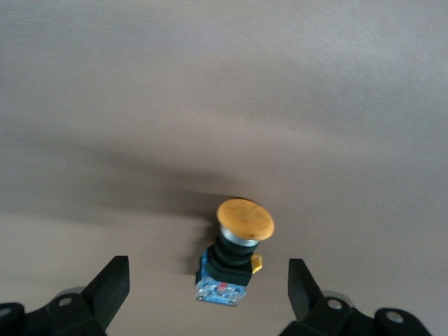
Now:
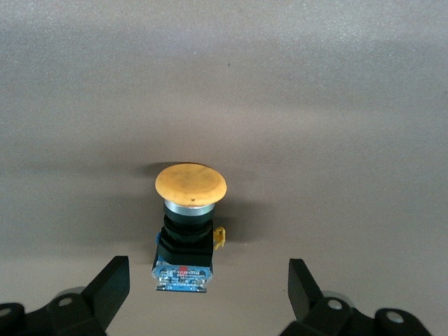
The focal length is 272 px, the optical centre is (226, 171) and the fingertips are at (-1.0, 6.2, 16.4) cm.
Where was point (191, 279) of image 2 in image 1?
[227, 294]
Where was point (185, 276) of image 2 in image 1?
[223, 291]
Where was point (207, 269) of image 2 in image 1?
[242, 288]
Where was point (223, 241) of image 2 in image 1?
[260, 266]
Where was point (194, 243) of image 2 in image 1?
[238, 267]
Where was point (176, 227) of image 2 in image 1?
[226, 251]
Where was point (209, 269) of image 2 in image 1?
[244, 288]
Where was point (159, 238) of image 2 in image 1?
[208, 257]
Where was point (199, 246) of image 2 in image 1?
[241, 268]
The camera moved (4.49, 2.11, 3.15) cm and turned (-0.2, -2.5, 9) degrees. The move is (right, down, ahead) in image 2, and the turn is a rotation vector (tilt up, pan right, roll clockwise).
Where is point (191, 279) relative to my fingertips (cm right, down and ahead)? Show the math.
Match in image 1: (227, 294)
Lens distortion: small
Without the rotation = (227, 294) rotated by (0.2, 2.5, -9) degrees = (258, 291)
Disparity in x = 258 - 191 = 67 px
Pixels from centre = 258 - 226 = 32 px
Depth = (focal length · move right - pixels from centre · move ahead) / disparity = (272 · 4.49 - 32 · 3.15) / 67 = (1221.28 - 100.8) / 67 = 1120.48 / 67 = 16.7 cm
Right of the camera = (x - centre x) · depth / focal length = (191 - 226) · 16.7 / 272 = -2.1 cm
Down from the camera = (y - centre y) · depth / focal length = (279 - 171) · 16.7 / 272 = 6.6 cm
Offset = (right, down, depth) - fingertips = (-2.1, 6.6, 16.7) - (-1.0, 6.2, 16.4) = (-1.1, 0.4, 0.3) cm
Between the fingers? yes
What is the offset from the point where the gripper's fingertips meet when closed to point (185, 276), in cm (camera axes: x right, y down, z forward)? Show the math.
Match in image 1: (223, 291)
Lens distortion: small
Without the rotation = (223, 291) rotated by (0.2, 2.5, -9) degrees = (254, 288)
Disparity in x = 254 - 185 = 69 px
Pixels from centre = 254 - 226 = 28 px
Depth = (focal length · move right - pixels from centre · move ahead) / disparity = (272 · 4.49 - 28 · 3.15) / 69 = (1221.28 - 88.2) / 69 = 1133.08 / 69 = 16.4 cm
Right of the camera = (x - centre x) · depth / focal length = (185 - 226) · 16.4 / 272 = -2.5 cm
Down from the camera = (y - centre y) · depth / focal length = (276 - 171) · 16.4 / 272 = 6.3 cm
Offset = (right, down, depth) - fingertips = (-2.5, 6.3, 16.4) - (-1.0, 6.2, 16.4) = (-1.5, 0.1, 0.0) cm
Between the fingers? yes
